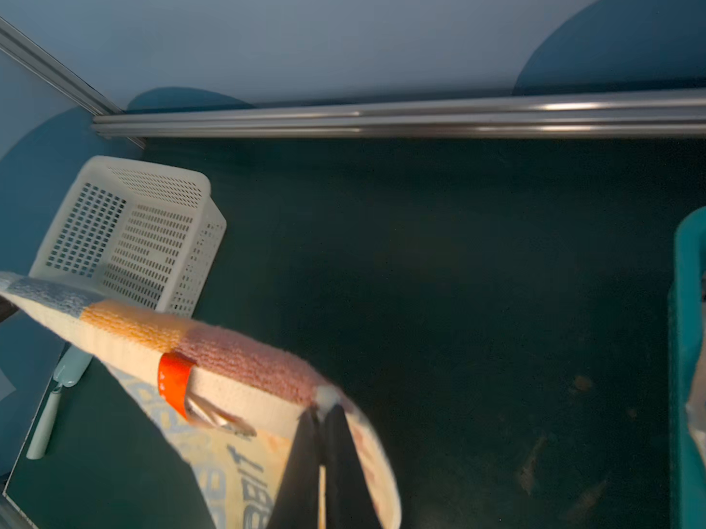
i need the depth for the point at (512, 344)
Report lengths in centimeters. Answer in JSON.
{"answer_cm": 39.6}
Let me know the depth of the point at (77, 248). Report lengths in centimeters. Answer in JSON.
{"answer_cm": 57.3}
what depth is the point at (294, 54) at
Report lengths in centimeters. Answer in JSON.
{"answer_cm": 42.3}
Depth estimate for the point at (216, 20), please. Report lengths in centimeters. Answer in JSON.
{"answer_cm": 39.0}
How far does the point at (545, 339) lie from the point of view of this shot? Report lengths in centimeters. Answer in JSON.
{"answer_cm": 38.9}
please estimate depth for the point at (592, 272)
Report lengths in centimeters. Answer in JSON.
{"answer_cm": 39.4}
